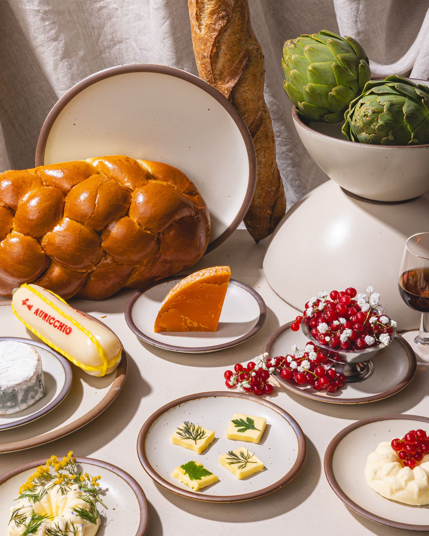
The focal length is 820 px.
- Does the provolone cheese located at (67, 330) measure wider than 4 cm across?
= Yes.
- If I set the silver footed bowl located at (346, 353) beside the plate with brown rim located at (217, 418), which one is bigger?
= plate with brown rim
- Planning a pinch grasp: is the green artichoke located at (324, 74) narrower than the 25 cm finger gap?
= Yes.
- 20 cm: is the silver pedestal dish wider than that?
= No.
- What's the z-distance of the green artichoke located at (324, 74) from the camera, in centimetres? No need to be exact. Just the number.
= 95
